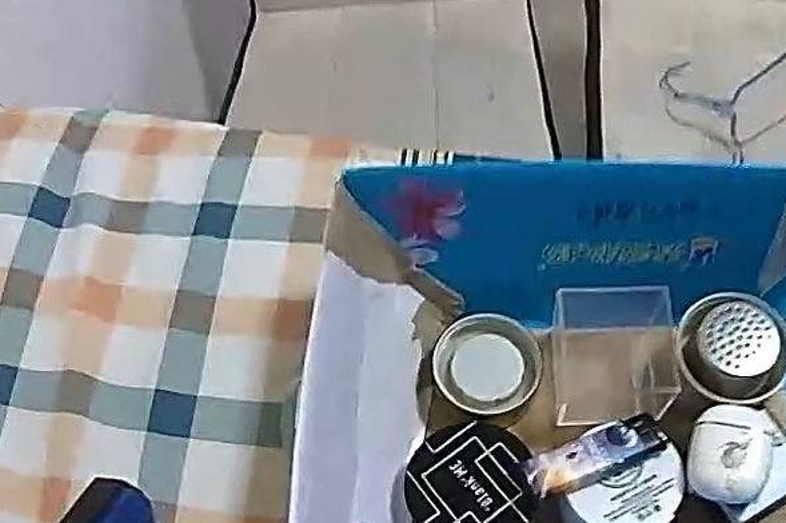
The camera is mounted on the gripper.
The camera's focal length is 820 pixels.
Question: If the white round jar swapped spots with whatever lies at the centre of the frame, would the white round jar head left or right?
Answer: left

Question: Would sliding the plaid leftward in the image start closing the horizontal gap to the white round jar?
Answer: no

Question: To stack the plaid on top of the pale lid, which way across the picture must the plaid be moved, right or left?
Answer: right

